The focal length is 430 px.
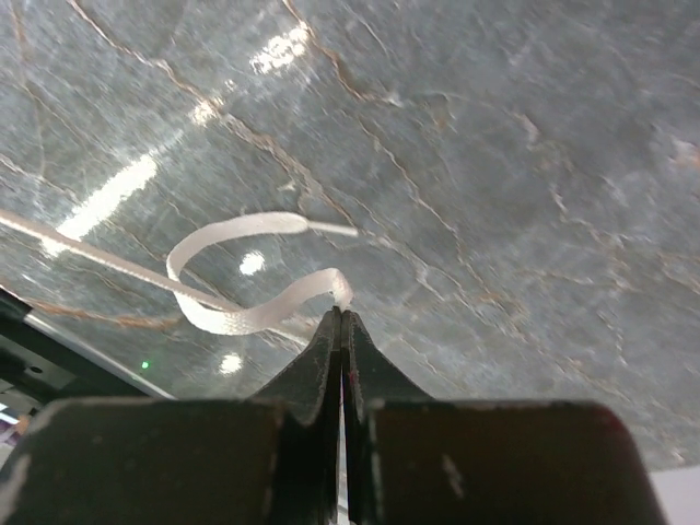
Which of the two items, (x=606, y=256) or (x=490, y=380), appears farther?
(x=490, y=380)

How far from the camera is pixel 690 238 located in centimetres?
15.6

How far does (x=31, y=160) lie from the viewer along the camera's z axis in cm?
14.9

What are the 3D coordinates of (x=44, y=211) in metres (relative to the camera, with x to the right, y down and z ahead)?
(-0.118, -0.020, 0.164)

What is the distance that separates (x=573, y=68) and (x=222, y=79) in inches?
3.99

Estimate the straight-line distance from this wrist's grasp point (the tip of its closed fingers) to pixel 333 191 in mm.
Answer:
46

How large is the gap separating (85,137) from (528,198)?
0.15m

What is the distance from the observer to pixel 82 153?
14.6 cm

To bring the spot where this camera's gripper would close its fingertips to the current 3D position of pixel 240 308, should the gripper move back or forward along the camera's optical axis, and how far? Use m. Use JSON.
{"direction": "forward", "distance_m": 0.047}

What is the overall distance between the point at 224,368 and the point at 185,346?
25 millimetres

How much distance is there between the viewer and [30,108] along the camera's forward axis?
136mm

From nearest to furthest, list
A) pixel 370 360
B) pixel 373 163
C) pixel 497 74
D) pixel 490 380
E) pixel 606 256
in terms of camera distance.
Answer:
pixel 370 360
pixel 497 74
pixel 373 163
pixel 606 256
pixel 490 380

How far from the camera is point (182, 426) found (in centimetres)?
3.3

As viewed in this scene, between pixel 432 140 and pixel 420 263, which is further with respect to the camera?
pixel 420 263

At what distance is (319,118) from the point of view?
0.438 ft

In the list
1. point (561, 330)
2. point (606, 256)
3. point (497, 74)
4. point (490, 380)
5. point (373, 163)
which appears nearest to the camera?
point (497, 74)

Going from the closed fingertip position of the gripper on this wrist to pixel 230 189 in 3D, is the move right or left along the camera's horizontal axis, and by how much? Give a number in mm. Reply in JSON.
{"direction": "left", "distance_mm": 40}

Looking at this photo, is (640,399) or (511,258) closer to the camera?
(511,258)

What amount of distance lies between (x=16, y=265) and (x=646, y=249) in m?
0.26

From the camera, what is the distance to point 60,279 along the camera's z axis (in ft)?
0.62

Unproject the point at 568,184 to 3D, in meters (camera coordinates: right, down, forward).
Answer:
(0.075, -0.027, 0.144)

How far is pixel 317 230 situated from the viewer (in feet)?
0.54

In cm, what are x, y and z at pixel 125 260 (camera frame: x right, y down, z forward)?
(-9.4, -0.1, 18.0)

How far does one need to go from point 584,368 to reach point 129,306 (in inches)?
8.78

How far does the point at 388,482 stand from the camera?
0.102ft

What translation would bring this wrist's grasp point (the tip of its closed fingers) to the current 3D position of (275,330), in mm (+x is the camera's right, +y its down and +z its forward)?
(-33, 11, 56)
